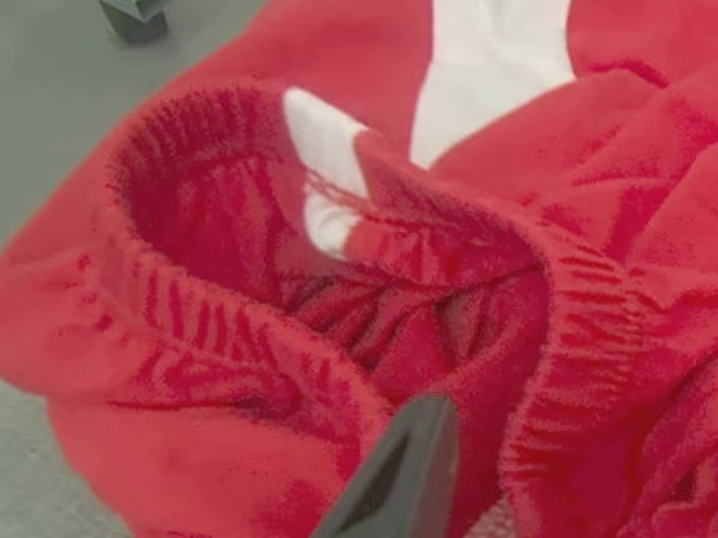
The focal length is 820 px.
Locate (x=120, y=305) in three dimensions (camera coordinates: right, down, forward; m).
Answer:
(-0.036, 0.006, 0.141)

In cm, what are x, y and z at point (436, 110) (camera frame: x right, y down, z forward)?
(1.5, -3.1, 16.5)

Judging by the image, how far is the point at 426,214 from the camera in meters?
0.14

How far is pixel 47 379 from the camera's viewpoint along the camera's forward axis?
0.14 meters

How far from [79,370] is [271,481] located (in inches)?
1.45

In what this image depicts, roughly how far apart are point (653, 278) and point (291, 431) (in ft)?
0.20

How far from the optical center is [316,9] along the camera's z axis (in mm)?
189

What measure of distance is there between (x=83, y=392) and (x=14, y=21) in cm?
73.3

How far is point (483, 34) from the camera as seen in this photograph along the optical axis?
0.589 feet

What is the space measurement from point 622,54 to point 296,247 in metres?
0.08

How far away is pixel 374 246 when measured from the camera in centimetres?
14.0

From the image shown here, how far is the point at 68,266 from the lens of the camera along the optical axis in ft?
0.49

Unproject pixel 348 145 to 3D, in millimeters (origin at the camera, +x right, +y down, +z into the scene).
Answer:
(-1, -20, 143)

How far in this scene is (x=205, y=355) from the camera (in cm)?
13.4

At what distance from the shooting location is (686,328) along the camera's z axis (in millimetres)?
121

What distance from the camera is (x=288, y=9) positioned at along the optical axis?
19.2 cm

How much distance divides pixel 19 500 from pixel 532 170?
0.11 meters
